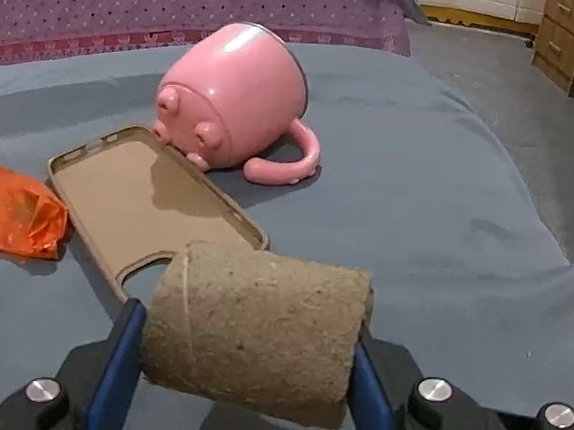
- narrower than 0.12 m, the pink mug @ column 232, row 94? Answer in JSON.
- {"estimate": true}
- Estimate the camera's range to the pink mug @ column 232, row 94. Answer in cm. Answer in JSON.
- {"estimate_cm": 23.7}
